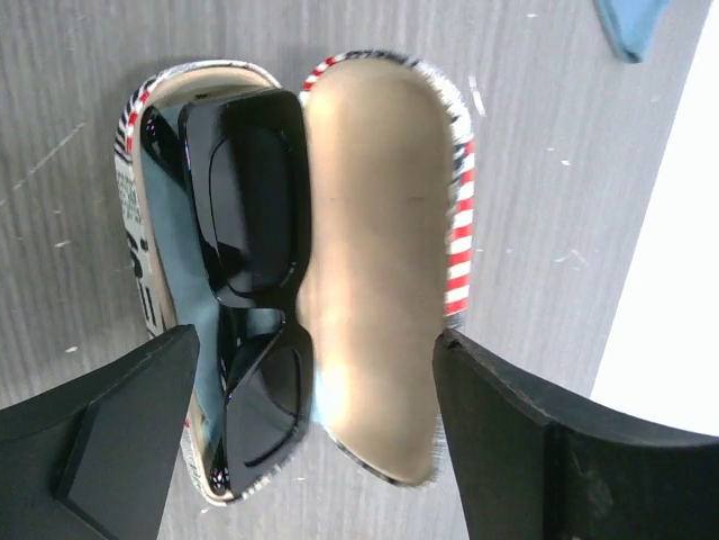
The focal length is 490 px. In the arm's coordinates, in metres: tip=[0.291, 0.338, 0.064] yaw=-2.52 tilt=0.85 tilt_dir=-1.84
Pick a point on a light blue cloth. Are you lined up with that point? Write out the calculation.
Light blue cloth: pixel (635, 38)
Going straight down, the gripper lands at: (276, 316)
Error right in the image ≈ 0.307 m
Error up in the image ≈ 0.100 m
Image right, in the arm's axes = (cos(yaw), sin(yaw)) = (cos(-2.52), sin(-2.52)) = (-0.813, -0.582)
Image up, in the arm's axes = (-sin(yaw), cos(yaw)) = (0.582, -0.813)
Move = error right * image right + error up * image up = 0.307 * (-0.813, -0.582) + 0.100 * (0.582, -0.813) = (-0.191, -0.260) m
Goal = tip + move = (0.291, 0.338) + (-0.191, -0.260) = (0.100, 0.078) m
Distance to move = sqrt((-0.191)^2 + (-0.260)^2) = 0.323 m
Lined up (within 0.02 m)? 0.323 >= 0.02, so no
